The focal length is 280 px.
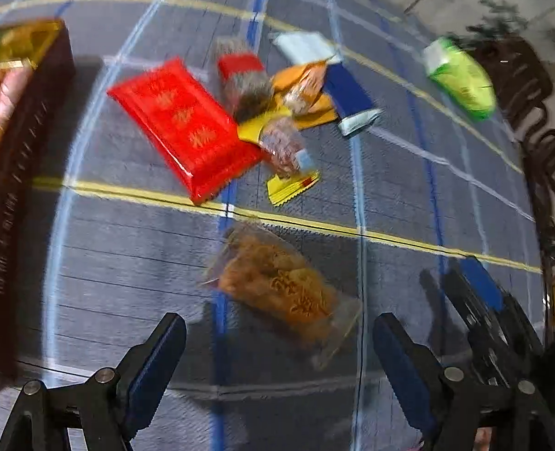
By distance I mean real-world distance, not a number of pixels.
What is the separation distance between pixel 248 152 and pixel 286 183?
0.106 feet

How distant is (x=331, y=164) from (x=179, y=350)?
17.4 cm

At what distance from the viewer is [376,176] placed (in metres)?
0.235

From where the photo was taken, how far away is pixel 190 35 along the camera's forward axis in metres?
0.203

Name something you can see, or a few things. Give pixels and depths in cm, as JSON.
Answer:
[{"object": "red flat packet", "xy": [186, 126], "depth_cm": 16.5}]

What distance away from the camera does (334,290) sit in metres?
0.171

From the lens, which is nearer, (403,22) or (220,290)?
(220,290)

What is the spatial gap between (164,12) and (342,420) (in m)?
0.381

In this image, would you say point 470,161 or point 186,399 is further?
point 470,161

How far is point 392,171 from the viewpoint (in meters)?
0.245

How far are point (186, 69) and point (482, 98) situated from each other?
45.2 centimetres

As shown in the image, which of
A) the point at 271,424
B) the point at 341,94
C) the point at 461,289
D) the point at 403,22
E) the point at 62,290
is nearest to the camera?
the point at 62,290

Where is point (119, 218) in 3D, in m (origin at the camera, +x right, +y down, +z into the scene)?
(-0.092, -0.005, 0.147)

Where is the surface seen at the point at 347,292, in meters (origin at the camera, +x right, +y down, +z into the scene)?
(0.049, 0.047, 0.192)

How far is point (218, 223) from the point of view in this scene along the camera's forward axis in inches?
6.68

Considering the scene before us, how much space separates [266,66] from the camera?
22.2 centimetres

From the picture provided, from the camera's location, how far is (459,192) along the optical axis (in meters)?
0.291

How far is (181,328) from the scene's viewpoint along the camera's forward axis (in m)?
0.104
